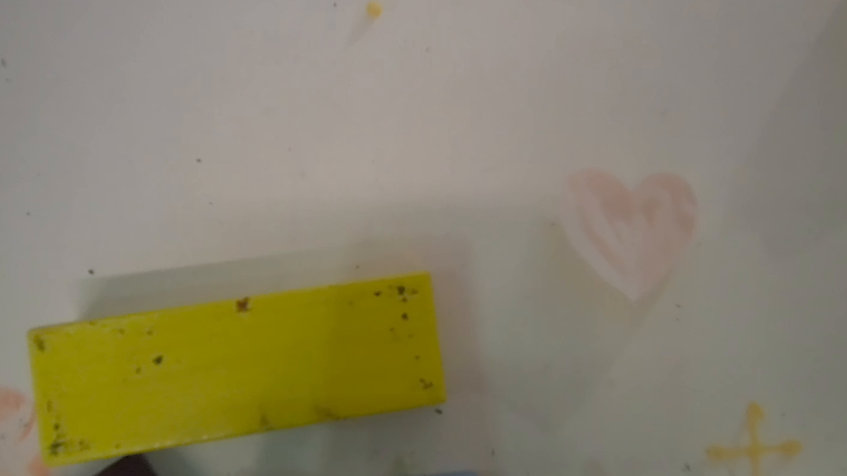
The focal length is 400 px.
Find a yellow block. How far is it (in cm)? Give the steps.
Position in the image: (182, 375)
Opposite edges: (35, 398), (436, 337)
Span in the image = √((436 - 35)² + (398 - 337)²) = 406 px
True span ≈ 8.7 cm
Distance from the camera = focal length × true span / span in the image = 400 × 8.7 / 406 = 8.6 cm
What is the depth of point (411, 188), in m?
0.105
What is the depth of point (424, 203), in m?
0.105
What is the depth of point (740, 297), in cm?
10.9
